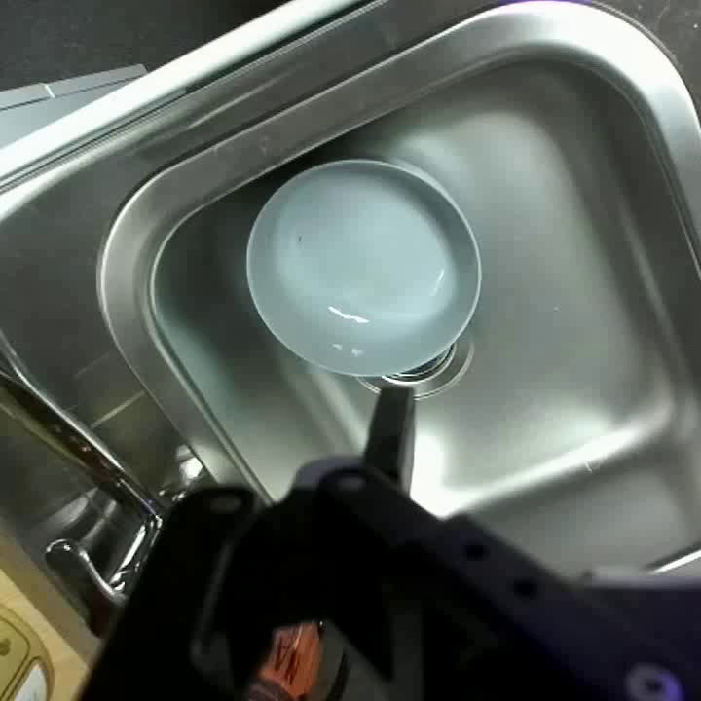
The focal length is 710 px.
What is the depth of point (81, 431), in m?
0.405
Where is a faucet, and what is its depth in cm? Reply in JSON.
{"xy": [24, 381], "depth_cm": 36.6}
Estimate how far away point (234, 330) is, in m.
0.595
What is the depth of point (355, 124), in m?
0.405
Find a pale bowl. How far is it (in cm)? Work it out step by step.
Pixel: (363, 269)
Endpoints: (246, 268), (480, 268)
Size in pixels = 480 - 246 = 234 px
Actual size ≈ 18.0 cm
Depth = focal length × actual size / size in pixels = 710 × 18.0 / 234 = 54.6 cm
